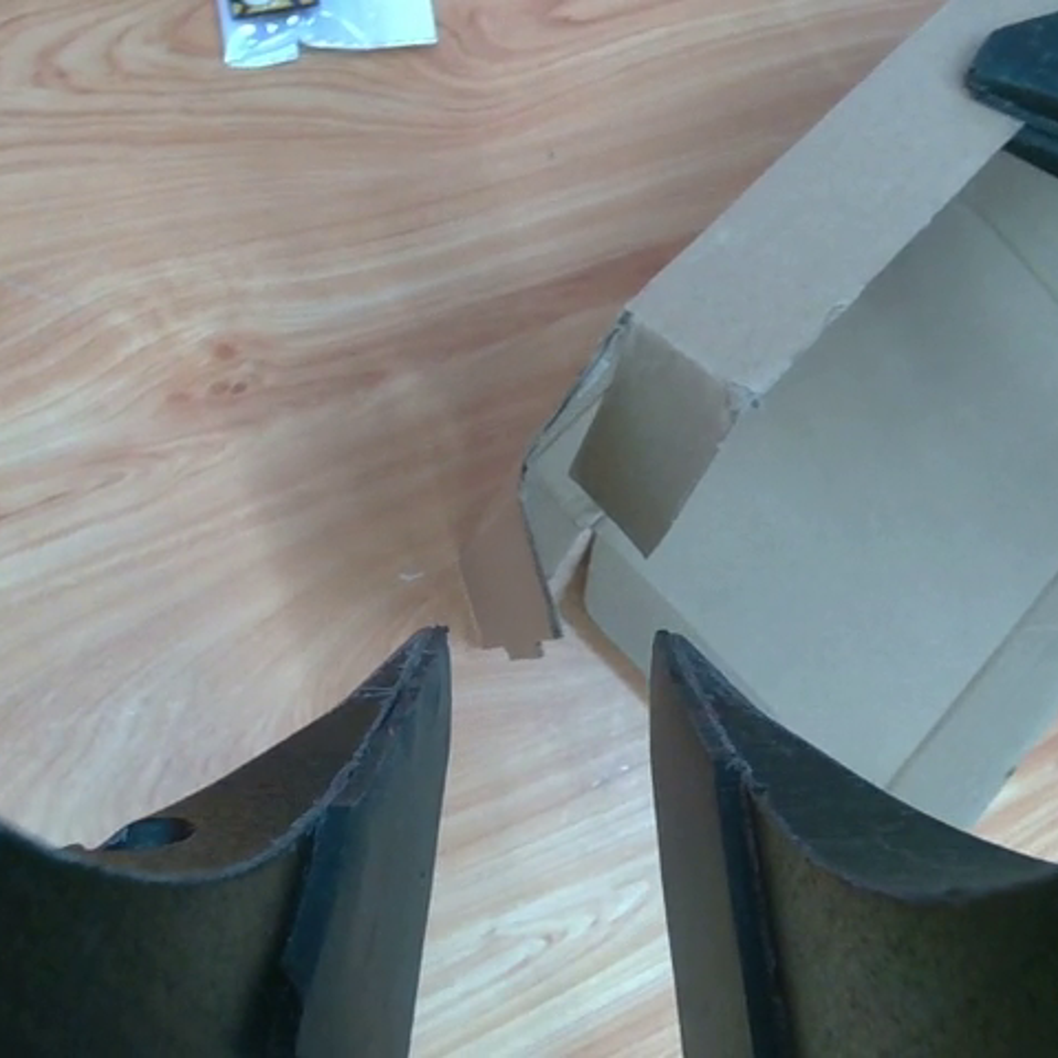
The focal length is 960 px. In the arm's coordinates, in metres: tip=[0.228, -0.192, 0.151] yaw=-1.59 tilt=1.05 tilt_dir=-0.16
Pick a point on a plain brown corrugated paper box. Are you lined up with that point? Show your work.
Plain brown corrugated paper box: pixel (880, 479)
Where the gripper would land if lowered straight down: (431, 659)
Gap right in the image ≈ 0.155 m
Gap up in the image ≈ 0.065 m
Image right, in the arm's axes = (cos(yaw), sin(yaw)) = (cos(-1.59), sin(-1.59)) = (-0.019, -1.000)
Image up, in the arm's axes = (-sin(yaw), cos(yaw)) = (1.000, -0.019)
Move = gap right × image right + gap up × image up = 0.155 × (-0.019, -1.000) + 0.065 × (1.000, -0.019) = (0.062, -0.156) m
Target = tip + move = (0.228, -0.192) + (0.062, -0.156) = (0.290, -0.348) m
Distance to move = √(0.062² + (-0.156)²) = 0.168 m
Lined up (within 0.02 m)? 0.168 ≥ 0.02, so no
